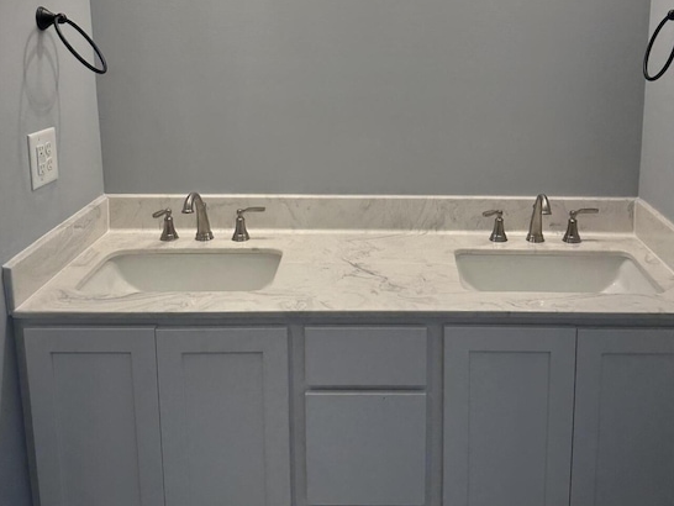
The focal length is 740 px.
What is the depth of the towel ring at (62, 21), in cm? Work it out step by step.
Opposite edges: (35, 10), (108, 68)
True span ≈ 22.0 cm
Apparent span = √((108 − 35)² + (68 − 10)²) = 93 px
Depth = focal length × true span ÷ apparent span = 740 × 22.0 ÷ 93 = 175.1 cm
